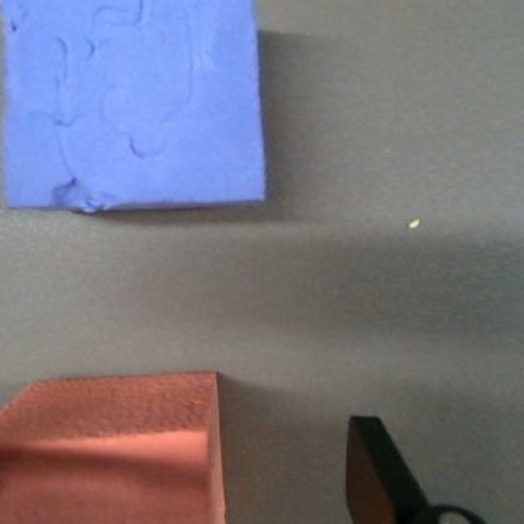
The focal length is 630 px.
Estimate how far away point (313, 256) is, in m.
0.204
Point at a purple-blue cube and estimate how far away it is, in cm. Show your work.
Location: (134, 113)
Endpoints: (5, 88), (257, 75)
Apparent size = sqrt((257 - 5)^2 + (88 - 75)^2) = 252 px
True size: about 6.0 cm
Distance = focal length * true size / apparent size = 630 * 6.0 / 252 = 15.0 cm
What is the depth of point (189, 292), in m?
0.206
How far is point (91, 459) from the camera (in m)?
0.147
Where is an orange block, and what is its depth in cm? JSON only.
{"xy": [101, 503], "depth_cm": 14.7}
